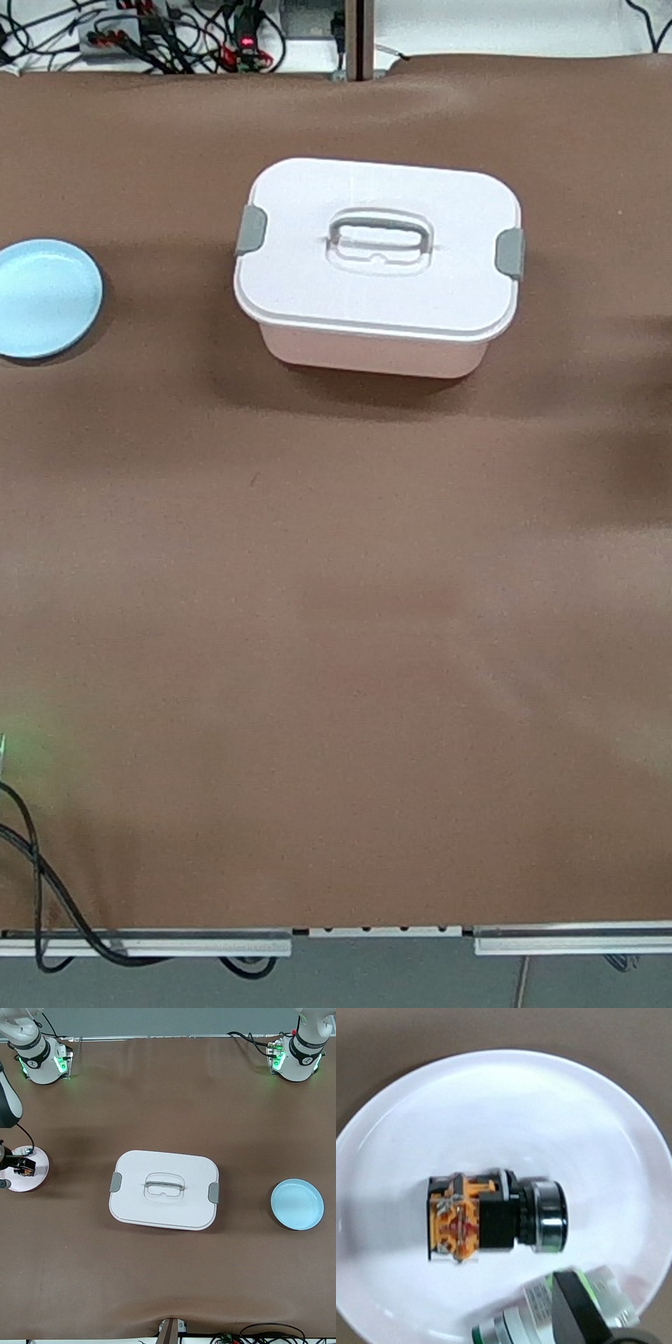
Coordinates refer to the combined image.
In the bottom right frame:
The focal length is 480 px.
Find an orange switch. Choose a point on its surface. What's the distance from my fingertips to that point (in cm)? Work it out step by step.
Where the fingertips would meet: at (411, 1281), depth: about 16.4 cm
Orange switch: at (492, 1217), depth: about 22.3 cm
Ahead = object depth - fingertip depth = 22.3 - 16.4 = 5.9 cm
Right of the fingertips: about 3.4 cm
Down from the fingertips: about -0.8 cm
Distance = sqrt(ahead^2 + right^2 + down^2) = sqrt(5.9^2 + 3.4^2 + (-0.8)^2) = 6.9 cm
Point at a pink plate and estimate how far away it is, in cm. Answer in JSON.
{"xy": [415, 1137], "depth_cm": 24.0}
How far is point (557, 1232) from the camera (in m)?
0.222
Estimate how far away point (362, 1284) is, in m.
0.254
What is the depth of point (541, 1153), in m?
0.245
